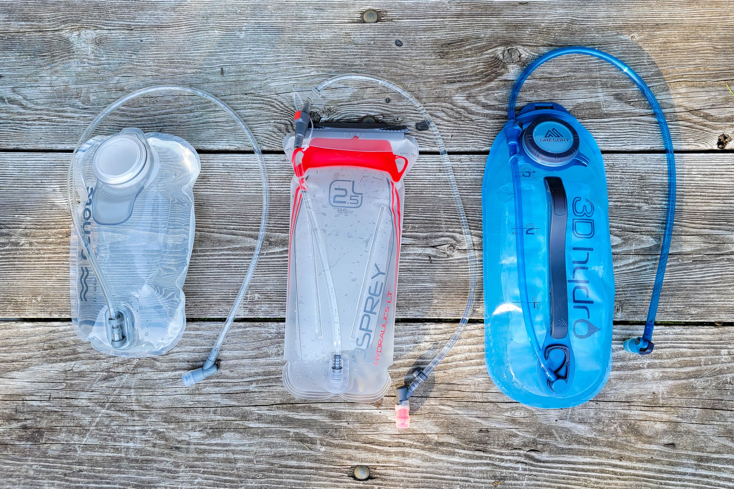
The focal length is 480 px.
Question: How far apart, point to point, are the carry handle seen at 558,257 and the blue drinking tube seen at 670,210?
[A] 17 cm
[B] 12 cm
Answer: [A] 17 cm

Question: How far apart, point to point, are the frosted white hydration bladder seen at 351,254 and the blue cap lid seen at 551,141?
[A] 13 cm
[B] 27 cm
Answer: [B] 27 cm

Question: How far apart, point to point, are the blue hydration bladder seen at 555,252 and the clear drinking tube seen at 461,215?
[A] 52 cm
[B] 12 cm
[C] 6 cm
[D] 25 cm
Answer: [B] 12 cm

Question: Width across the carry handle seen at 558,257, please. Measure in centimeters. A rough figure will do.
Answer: 2 cm.

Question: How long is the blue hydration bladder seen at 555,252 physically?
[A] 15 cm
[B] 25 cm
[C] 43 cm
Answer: [C] 43 cm

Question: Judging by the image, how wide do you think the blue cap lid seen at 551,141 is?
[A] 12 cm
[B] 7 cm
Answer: [B] 7 cm

